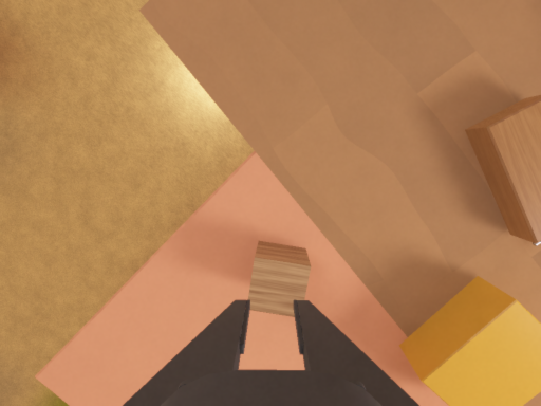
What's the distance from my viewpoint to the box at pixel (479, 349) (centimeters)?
20.5 cm

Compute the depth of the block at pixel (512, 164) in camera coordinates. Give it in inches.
7.8 in

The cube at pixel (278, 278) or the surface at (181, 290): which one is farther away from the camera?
the surface at (181, 290)

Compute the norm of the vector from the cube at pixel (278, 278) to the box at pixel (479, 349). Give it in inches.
5.8 in

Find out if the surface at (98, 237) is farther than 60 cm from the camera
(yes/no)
yes

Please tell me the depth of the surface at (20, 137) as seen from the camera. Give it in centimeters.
115.1 cm

